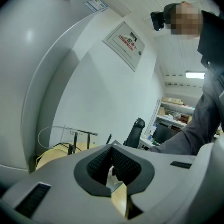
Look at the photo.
Measured from the camera, the office chair at (134, 131) is 45.6 inches away.
The range from the camera to the point at (57, 96) is 16.5 inches.
Of the two, the point at (60, 135) and the point at (134, 92), the farther is the point at (134, 92).
The distance from the point at (75, 72) to the office chair at (134, 131) is 47.8 inches.
The point at (115, 113) and the point at (103, 87) sit about 11.8 inches from each other.
Of the point at (75, 72) and the point at (115, 113), the shallower in depth is the point at (75, 72).
The image puts the point at (103, 87) at a depth of 21.9 inches.
The 3D distance between the point at (134, 92) and the point at (108, 82) comes to 14.8 inches.
